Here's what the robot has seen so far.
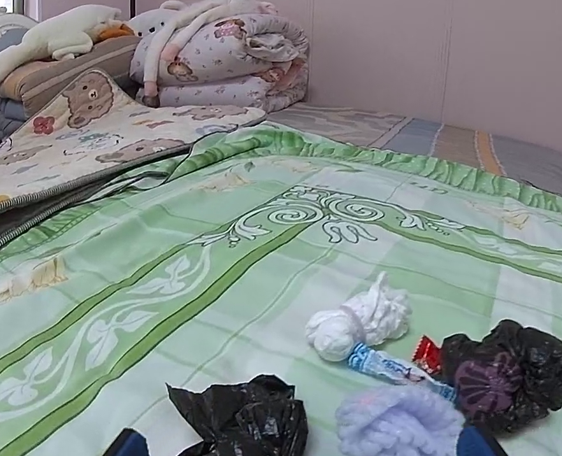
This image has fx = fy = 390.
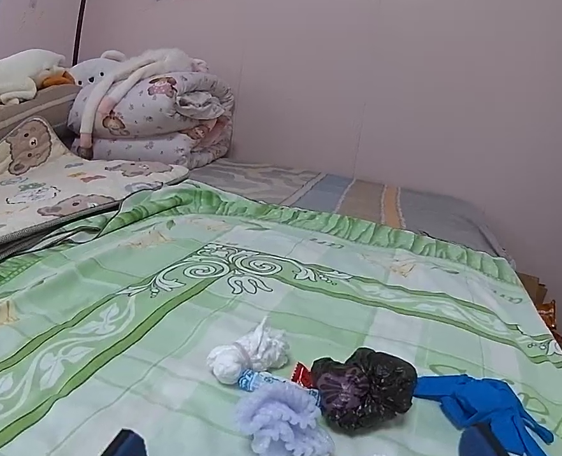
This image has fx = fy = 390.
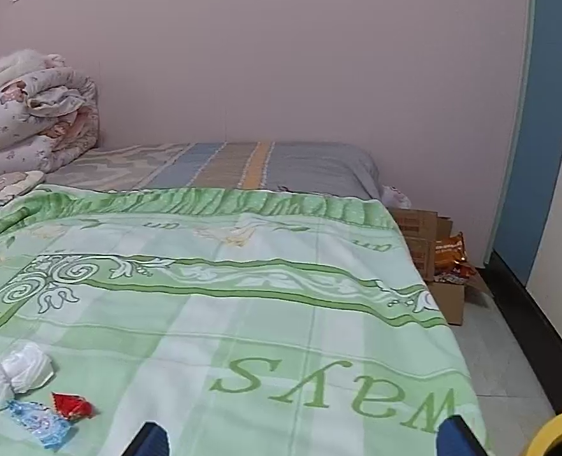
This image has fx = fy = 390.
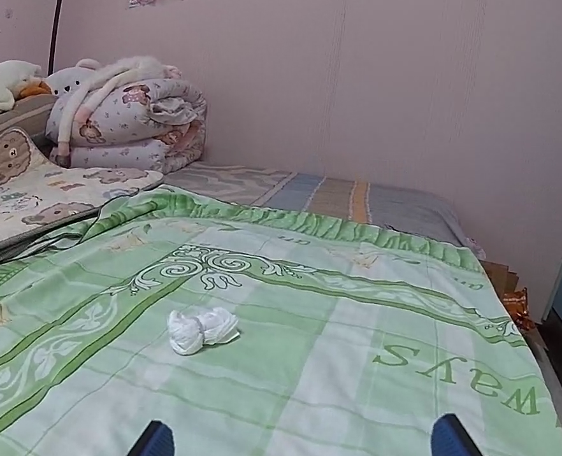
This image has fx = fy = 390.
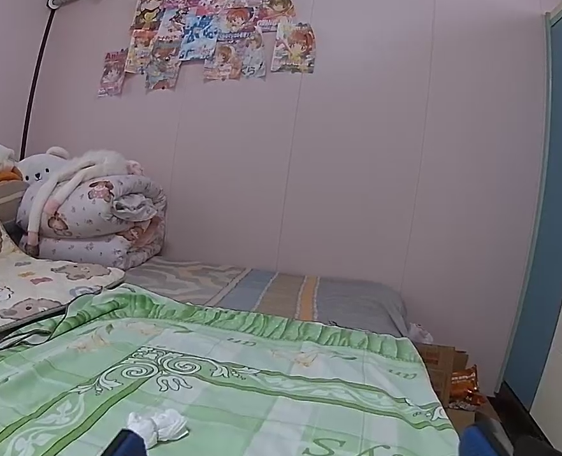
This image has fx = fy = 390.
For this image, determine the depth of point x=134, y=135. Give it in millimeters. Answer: 2024
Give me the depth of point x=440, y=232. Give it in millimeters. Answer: 1727
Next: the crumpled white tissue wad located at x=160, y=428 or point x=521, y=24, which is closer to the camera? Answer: crumpled white tissue wad located at x=160, y=428
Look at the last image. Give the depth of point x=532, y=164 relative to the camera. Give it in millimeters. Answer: 1608
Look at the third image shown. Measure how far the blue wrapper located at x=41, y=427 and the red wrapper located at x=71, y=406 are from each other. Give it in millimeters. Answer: 36
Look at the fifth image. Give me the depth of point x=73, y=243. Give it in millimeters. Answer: 1490
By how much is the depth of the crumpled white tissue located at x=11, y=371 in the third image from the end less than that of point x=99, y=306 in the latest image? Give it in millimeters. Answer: 707
